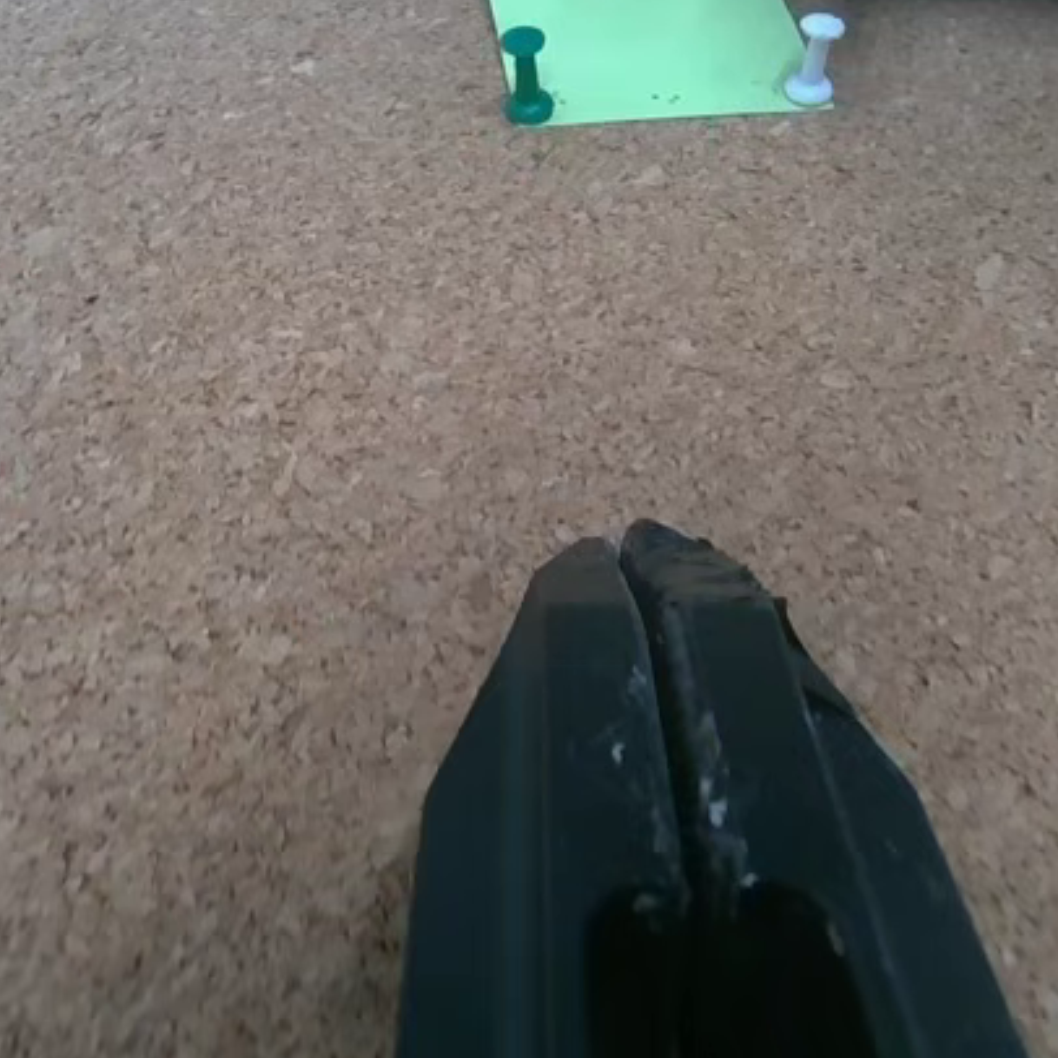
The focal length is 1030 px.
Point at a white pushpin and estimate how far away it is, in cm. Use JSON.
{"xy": [816, 61], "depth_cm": 16.1}
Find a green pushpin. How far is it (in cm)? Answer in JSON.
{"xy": [527, 76], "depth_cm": 15.4}
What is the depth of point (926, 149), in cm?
15.8
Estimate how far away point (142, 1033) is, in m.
0.080
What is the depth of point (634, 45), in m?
0.173
